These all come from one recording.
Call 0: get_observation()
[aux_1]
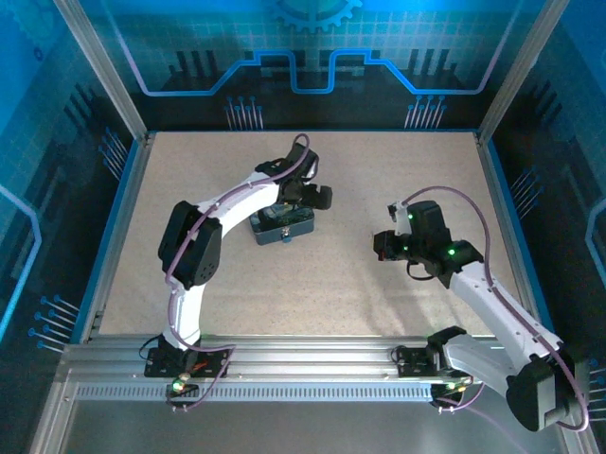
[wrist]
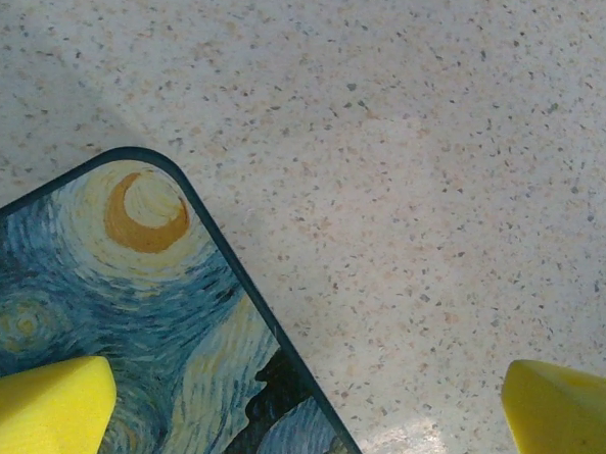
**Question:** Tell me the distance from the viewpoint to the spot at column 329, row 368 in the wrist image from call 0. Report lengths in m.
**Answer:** 0.180 m

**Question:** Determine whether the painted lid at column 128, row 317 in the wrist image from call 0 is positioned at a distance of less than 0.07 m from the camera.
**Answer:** no

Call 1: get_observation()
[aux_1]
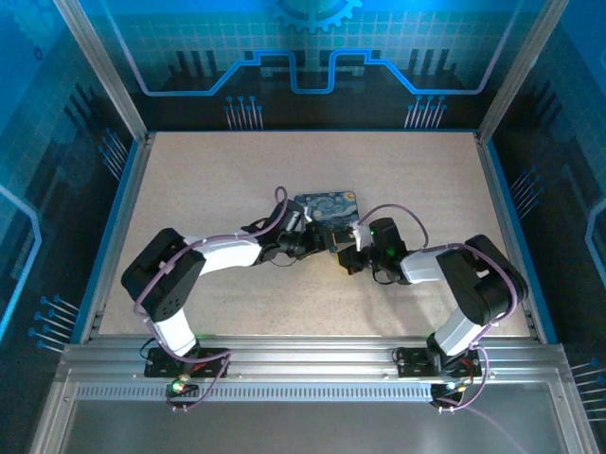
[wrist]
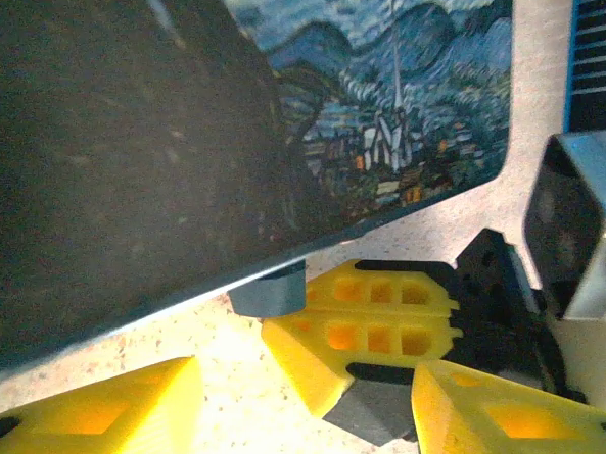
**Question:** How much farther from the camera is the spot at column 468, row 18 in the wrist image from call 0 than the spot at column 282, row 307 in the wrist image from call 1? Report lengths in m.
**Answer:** 0.069 m

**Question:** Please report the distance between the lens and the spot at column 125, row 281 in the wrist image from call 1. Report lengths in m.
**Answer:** 0.045 m

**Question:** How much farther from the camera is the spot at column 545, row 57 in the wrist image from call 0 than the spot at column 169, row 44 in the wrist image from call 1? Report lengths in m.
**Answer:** 0.160 m

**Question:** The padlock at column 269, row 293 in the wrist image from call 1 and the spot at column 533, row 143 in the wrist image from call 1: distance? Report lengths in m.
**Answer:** 0.390 m

